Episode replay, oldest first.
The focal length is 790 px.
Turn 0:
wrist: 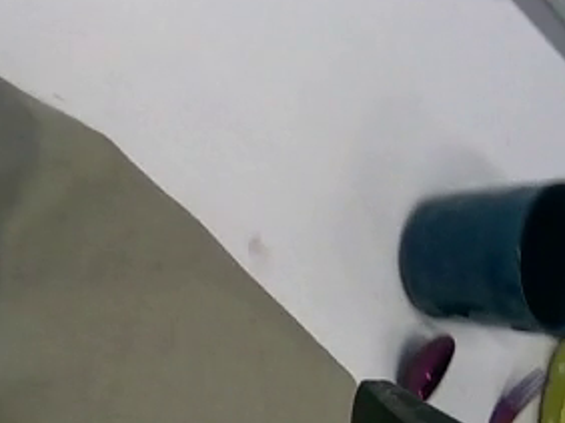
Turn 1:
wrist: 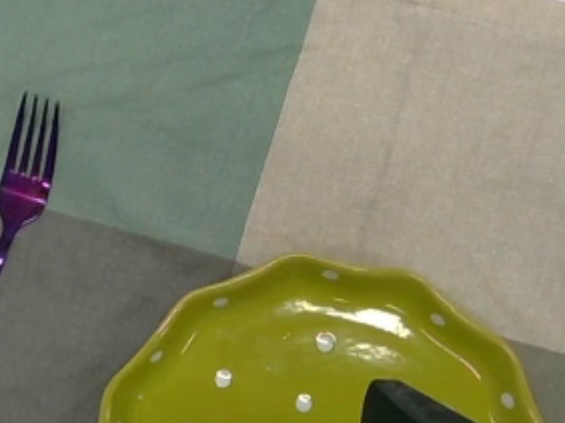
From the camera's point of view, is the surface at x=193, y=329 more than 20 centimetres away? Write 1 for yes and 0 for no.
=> 1
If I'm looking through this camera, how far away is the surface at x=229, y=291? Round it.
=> About 33 centimetres.
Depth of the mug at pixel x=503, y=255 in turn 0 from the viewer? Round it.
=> 45 centimetres, roughly.
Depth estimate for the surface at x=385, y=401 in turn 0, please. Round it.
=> Roughly 13 centimetres.
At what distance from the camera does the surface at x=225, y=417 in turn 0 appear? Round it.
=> About 32 centimetres from the camera.
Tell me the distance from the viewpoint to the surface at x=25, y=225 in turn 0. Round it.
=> Its depth is about 29 centimetres.
